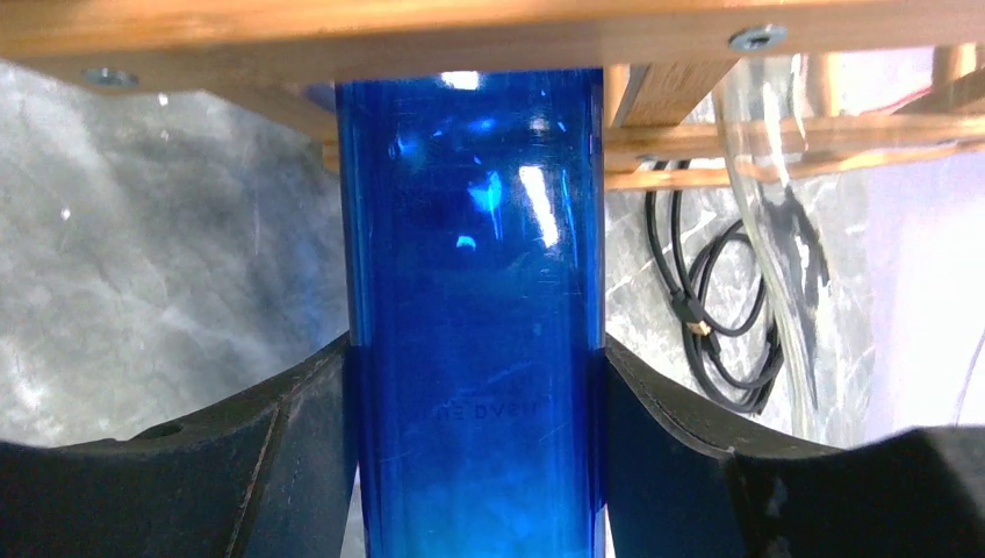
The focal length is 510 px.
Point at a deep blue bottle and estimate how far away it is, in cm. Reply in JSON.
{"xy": [473, 145], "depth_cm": 11.0}
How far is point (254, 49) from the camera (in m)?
0.074
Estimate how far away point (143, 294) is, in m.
0.155
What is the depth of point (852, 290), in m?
0.585
